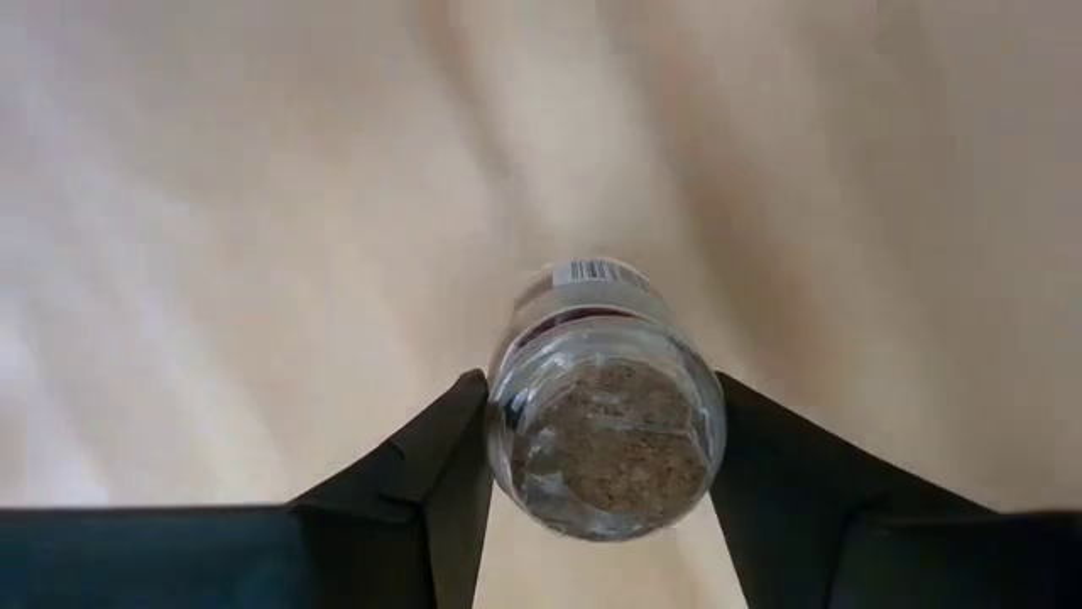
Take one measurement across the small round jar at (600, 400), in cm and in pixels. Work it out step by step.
True size ≈ 3.7 cm
Edge pixels: (489, 400), (722, 400)
Apparent size = 722 - 489 = 233 px
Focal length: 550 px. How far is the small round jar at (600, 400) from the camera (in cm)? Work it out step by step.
Depth = focal length · true size / apparent size = 550 · 3.7 / 233 = 8.7 cm
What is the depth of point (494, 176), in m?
0.165
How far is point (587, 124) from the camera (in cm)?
15.9
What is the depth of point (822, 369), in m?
0.160
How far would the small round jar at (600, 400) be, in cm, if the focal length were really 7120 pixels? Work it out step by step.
Depth = focal length · true size / apparent size = 7120 · 3.7 / 233 = 113.1 cm
